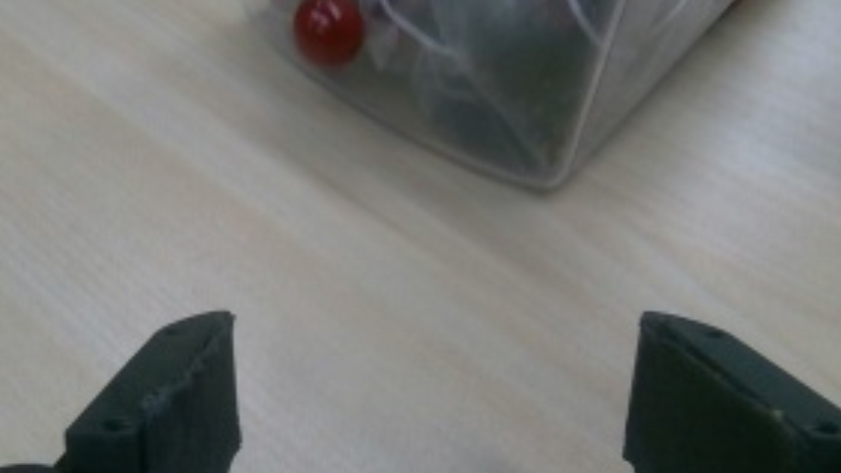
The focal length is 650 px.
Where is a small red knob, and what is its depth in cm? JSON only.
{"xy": [327, 19], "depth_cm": 14.9}
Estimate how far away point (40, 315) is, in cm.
14.1
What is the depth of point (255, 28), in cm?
20.6
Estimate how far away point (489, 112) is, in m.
0.15
